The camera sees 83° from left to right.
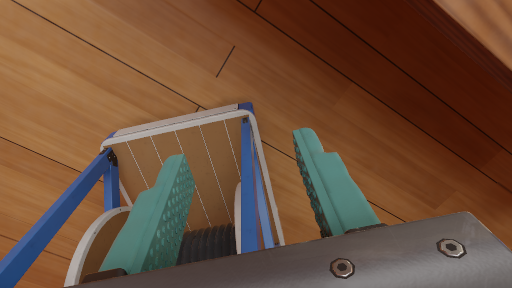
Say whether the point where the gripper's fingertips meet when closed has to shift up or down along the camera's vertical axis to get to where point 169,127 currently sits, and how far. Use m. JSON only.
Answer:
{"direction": "up", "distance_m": 0.063}

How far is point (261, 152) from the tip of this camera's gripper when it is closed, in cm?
89.4

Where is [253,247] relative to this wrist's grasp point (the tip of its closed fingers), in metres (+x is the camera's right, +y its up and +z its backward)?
(0.003, -0.159, -0.314)

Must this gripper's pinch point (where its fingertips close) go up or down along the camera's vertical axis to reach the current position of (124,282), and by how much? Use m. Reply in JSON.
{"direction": "down", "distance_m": 0.023}

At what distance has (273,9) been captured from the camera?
0.975m

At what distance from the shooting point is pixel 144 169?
1054 millimetres

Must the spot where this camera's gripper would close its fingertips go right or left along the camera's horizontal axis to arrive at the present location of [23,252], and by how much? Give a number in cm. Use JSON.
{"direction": "left", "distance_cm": 47.2}

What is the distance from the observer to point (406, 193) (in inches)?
53.02

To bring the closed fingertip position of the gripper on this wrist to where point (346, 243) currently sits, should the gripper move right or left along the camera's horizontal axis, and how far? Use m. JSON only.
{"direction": "right", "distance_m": 0.026}

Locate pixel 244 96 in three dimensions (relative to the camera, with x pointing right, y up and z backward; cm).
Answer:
(-4.4, 18.0, -110.5)

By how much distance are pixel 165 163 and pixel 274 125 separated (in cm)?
103.2

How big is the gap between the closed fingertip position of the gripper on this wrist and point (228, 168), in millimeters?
924

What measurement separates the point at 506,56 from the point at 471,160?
1.194m

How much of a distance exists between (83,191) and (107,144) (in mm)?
230

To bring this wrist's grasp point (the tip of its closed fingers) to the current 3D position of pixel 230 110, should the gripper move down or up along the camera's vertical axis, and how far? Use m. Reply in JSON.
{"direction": "up", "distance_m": 0.122}

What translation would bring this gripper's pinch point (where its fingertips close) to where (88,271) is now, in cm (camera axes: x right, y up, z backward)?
(-40.3, -30.5, -56.1)

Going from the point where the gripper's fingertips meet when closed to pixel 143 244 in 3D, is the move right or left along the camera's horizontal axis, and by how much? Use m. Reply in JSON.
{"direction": "left", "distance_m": 0.029}

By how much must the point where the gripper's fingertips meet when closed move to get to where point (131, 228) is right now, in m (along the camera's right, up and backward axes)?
(-0.036, -0.022, 0.051)

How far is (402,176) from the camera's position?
1.303m

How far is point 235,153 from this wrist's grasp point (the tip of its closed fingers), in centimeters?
89.2
